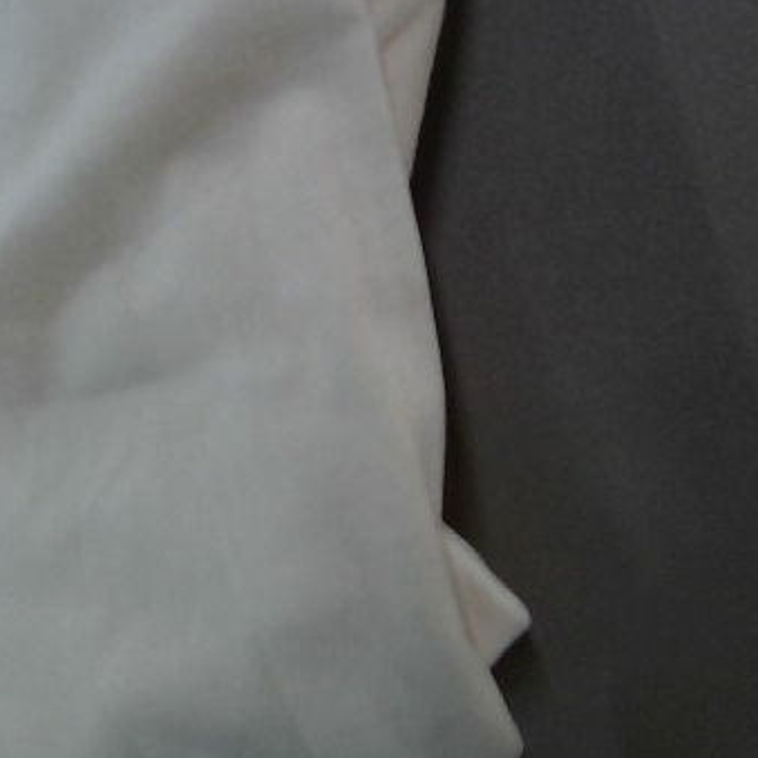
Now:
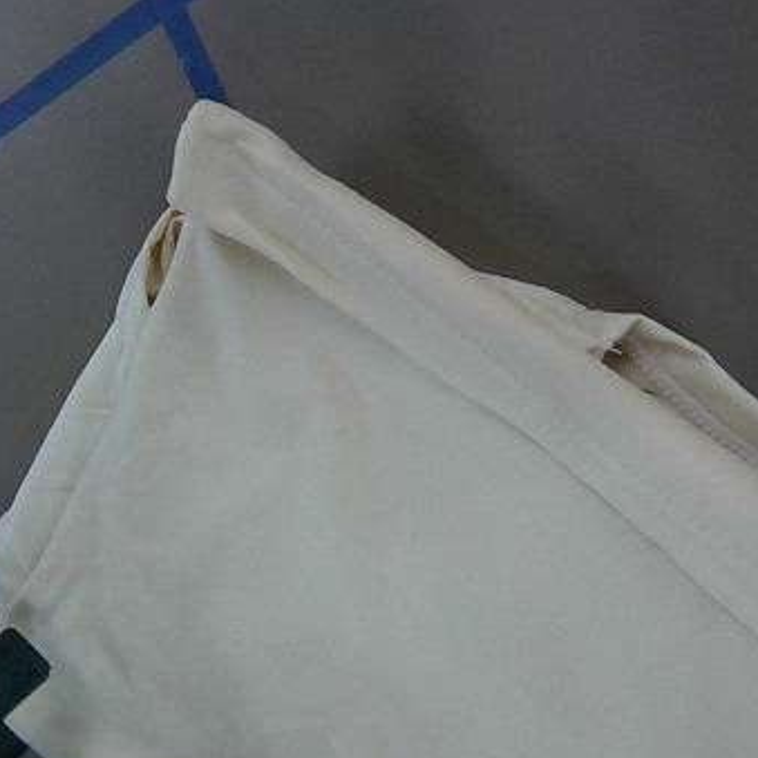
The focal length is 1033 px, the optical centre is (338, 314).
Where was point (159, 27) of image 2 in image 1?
out of view
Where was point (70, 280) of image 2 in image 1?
out of view
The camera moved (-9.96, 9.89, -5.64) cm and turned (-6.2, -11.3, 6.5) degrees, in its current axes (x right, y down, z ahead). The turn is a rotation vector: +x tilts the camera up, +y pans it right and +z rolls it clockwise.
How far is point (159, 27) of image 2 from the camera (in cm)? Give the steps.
In image 1: out of view, so can't triangulate
Depth by eye ≈ 31.8 cm
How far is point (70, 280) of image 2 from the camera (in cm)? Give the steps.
In image 1: out of view, so can't triangulate
Depth by eye ≈ 35.7 cm
